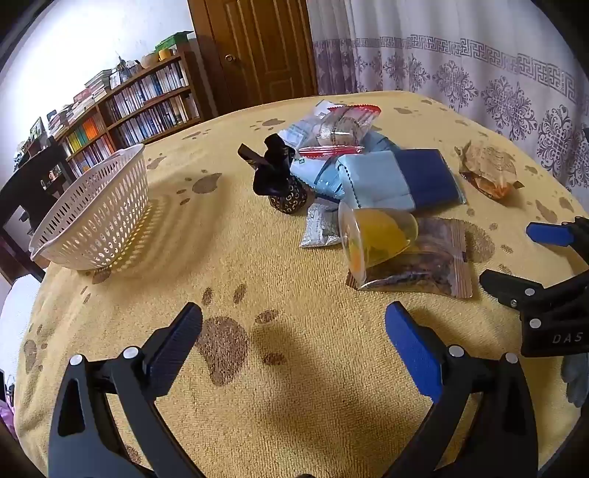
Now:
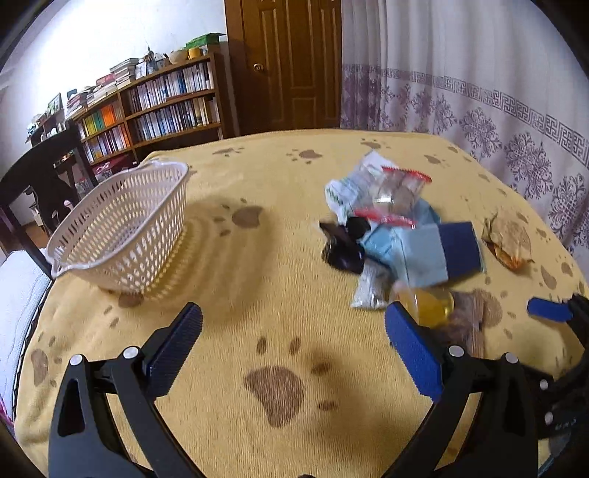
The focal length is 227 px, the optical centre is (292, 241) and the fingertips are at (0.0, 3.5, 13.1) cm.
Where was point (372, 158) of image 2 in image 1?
[323, 106]
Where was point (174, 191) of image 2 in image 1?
[129, 166]
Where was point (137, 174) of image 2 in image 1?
[106, 165]
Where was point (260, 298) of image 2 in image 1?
[209, 252]
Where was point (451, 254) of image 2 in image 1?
[415, 181]
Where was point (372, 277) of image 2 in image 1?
[320, 212]
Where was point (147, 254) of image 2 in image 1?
[114, 232]
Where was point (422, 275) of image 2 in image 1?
[378, 202]
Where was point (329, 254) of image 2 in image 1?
[278, 200]
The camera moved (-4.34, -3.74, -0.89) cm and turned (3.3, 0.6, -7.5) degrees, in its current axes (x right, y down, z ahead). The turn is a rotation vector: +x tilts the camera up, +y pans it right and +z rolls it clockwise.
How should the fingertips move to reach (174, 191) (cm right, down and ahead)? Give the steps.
Match in image 1: (129, 166)
Lens distortion: too large to triangulate
Depth ≈ 18.3 cm
Right of the camera ≈ -10.7 cm
Down from the camera ≈ -4.5 cm
From the fingertips = (right, down, depth) − fingertips = (-10.7, -4.5, 18.3) − (0.0, 3.5, 13.1) = (-10.7, -8.0, 5.2) cm
Between the fingers? no
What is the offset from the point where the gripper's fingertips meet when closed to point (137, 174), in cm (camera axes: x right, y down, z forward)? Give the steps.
Match in image 1: (106, 165)
Lens distortion: too large to triangulate
Depth ≈ 23.5 cm
Right of the camera ≈ -20.0 cm
Down from the camera ≈ -8.6 cm
From the fingertips = (right, down, depth) − fingertips = (-20.0, -8.6, 23.5) − (0.0, 3.5, 13.1) = (-20.0, -12.1, 10.4) cm
Between the fingers? no
